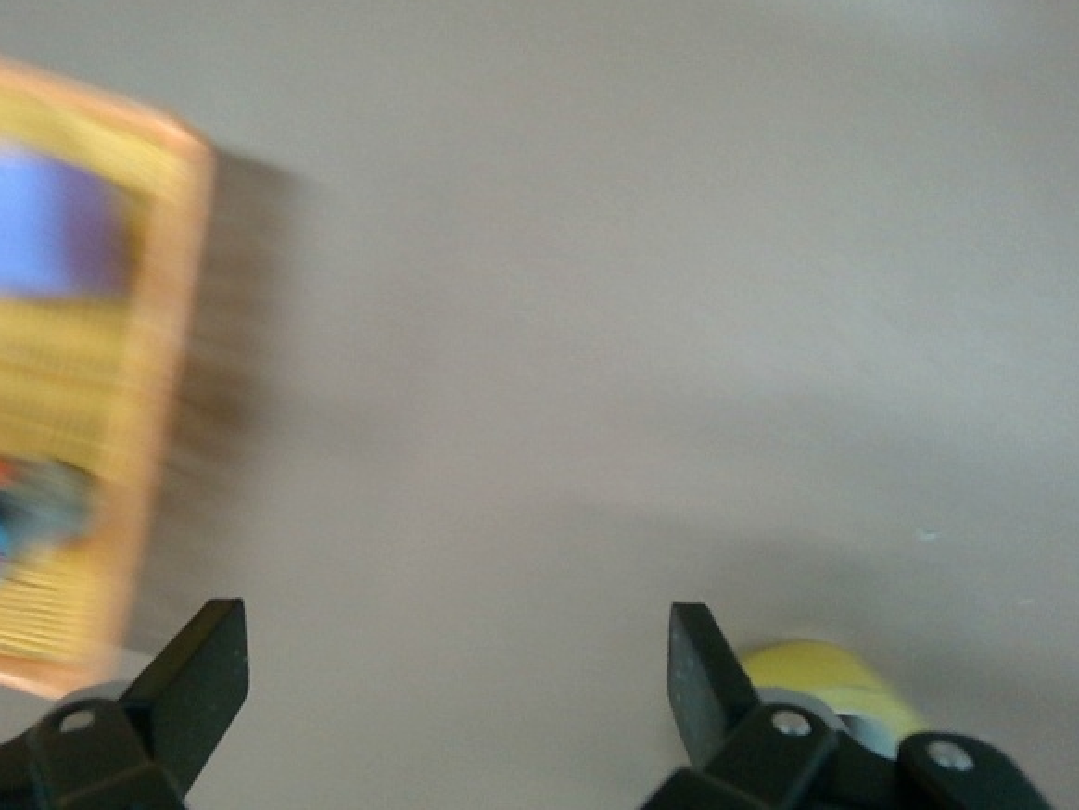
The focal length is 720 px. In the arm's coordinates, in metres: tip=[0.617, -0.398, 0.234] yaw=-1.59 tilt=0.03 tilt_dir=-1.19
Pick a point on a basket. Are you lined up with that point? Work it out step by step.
Basket: at (34, 379)
Spot straight below the gripper: (474, 450)
Error right in the image ≈ -0.240 m
Error up in the image ≈ 0.046 m
Image right, in the arm's axes = (cos(yaw), sin(yaw)) = (cos(-1.59), sin(-1.59)) = (-0.019, -1.000)
Image up, in the arm's axes = (-sin(yaw), cos(yaw)) = (1.000, -0.019)
Move = error right × image right + error up × image up = -0.240 × (-0.019, -1.000) + 0.046 × (1.000, -0.019) = (0.051, 0.239) m
Target = tip + move = (0.617, -0.398) + (0.051, 0.239) = (0.668, -0.159) m
Distance to move = √(0.051² + 0.239²) = 0.244 m
Lined up (within 0.02 m)? 0.244 ≥ 0.02, so no
